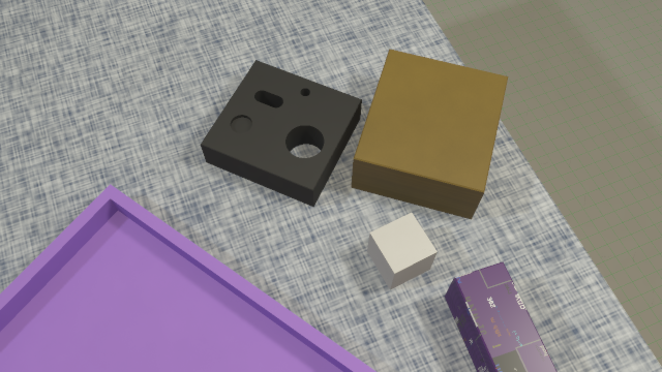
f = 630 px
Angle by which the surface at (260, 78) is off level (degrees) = 0
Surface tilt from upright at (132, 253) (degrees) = 90
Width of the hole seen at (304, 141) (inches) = 1
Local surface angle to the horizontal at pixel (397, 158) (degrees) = 0
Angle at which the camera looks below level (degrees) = 62
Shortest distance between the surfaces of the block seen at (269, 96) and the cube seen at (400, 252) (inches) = 2
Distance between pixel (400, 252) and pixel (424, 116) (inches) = 4
